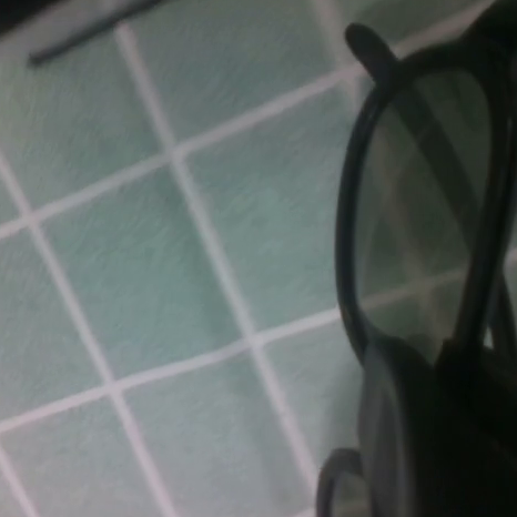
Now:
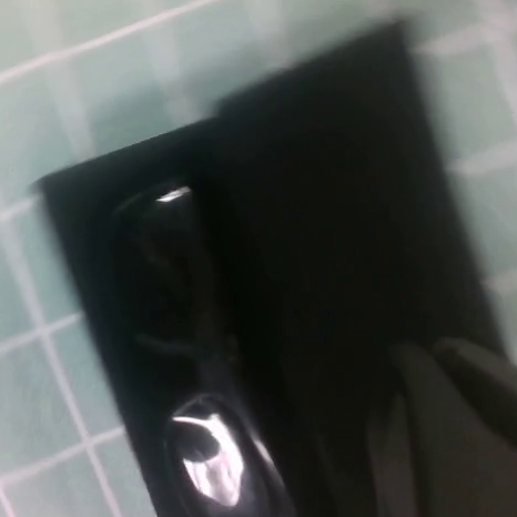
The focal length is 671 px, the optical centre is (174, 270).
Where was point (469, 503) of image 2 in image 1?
on the gripper
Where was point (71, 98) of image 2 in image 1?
out of view
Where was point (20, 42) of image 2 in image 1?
out of view
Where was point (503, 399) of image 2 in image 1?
on the gripper
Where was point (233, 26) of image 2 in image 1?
out of view
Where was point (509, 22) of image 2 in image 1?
out of view
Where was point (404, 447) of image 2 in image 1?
on the gripper
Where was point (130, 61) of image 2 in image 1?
out of view
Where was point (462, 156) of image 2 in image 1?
out of view
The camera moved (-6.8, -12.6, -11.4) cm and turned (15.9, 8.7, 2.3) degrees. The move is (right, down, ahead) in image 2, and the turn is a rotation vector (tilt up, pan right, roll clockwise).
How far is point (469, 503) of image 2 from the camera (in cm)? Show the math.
In image 1: it moves with the camera, so can't triangulate
Estimated depth ≈ 7.1 cm
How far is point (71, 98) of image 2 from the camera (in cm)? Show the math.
In image 1: out of view, so can't triangulate
Estimated depth ≈ 31.3 cm
